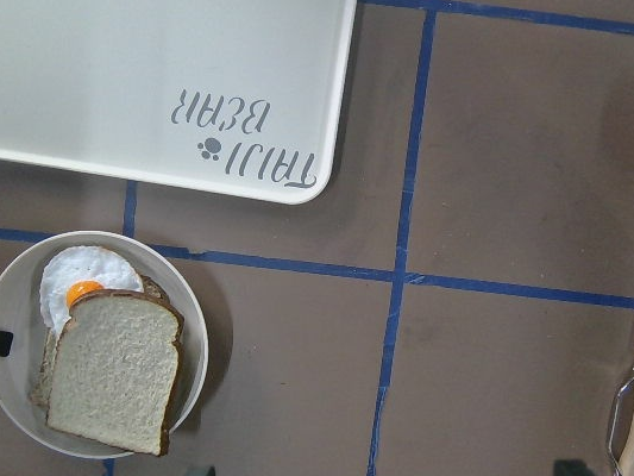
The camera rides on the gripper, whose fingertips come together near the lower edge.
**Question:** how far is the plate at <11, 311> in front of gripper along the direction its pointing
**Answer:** 0.317 metres

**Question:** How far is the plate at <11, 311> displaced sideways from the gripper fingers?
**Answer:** Left by 0.297 metres

